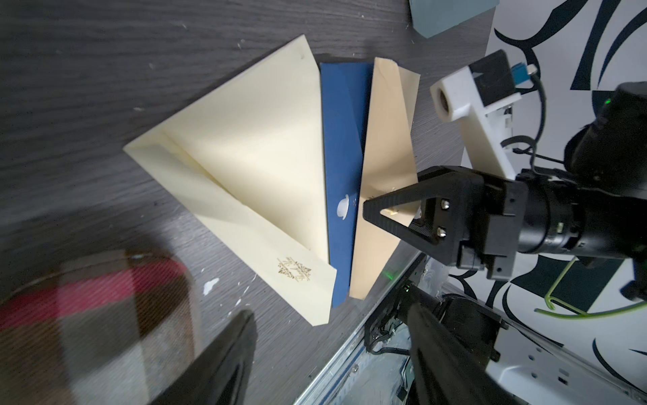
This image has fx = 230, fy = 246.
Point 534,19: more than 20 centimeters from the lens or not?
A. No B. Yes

B

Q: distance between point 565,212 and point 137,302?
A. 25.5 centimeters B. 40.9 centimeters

A

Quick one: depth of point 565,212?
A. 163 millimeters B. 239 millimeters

A

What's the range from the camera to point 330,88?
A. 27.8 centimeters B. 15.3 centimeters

B

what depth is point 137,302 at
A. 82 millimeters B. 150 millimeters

A

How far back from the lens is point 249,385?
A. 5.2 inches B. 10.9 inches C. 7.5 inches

C

